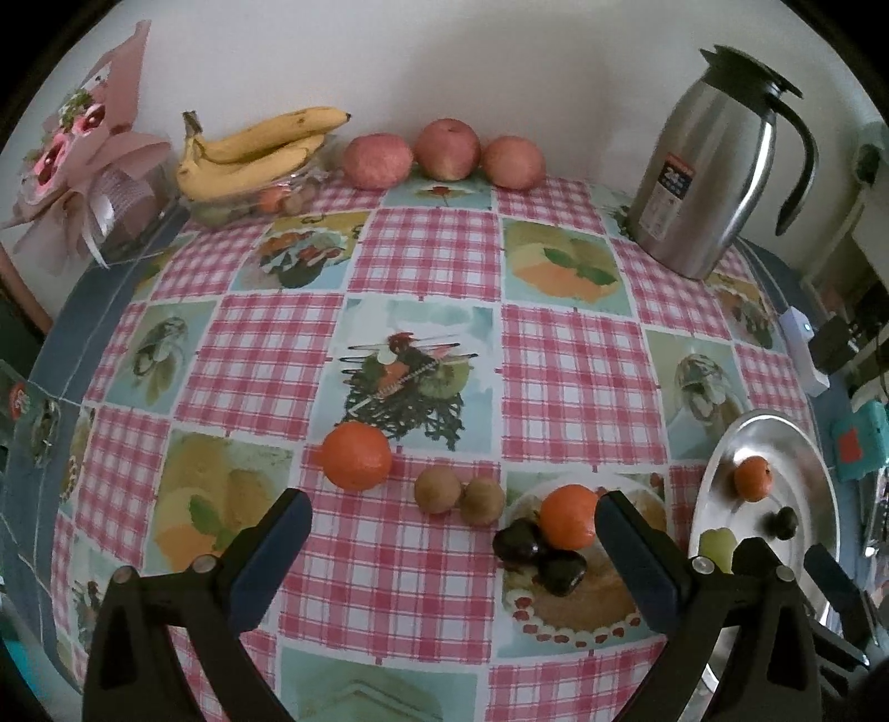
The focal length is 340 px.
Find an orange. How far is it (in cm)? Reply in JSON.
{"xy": [356, 457], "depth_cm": 16.5}
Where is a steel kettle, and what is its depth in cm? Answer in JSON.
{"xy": [705, 179], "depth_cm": 20.3}
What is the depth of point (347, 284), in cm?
25.9
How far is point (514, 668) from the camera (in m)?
0.142
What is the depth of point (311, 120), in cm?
25.9
